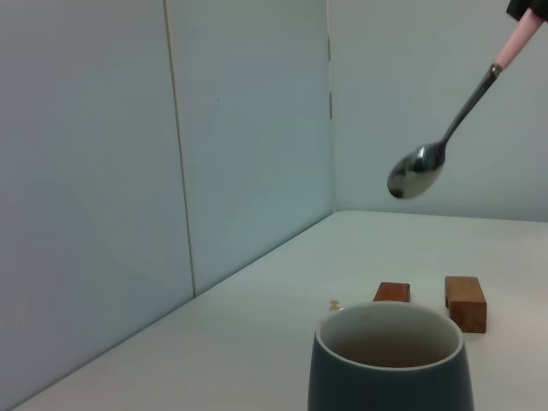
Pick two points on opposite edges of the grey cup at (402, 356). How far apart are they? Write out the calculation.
Actual size ≈ 7.7 cm
Edges: (312, 356), (466, 356)
Size in pixels = 466 - 312 = 154 px
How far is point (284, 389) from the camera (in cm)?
39.3
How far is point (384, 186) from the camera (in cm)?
84.7
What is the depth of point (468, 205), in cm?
79.7
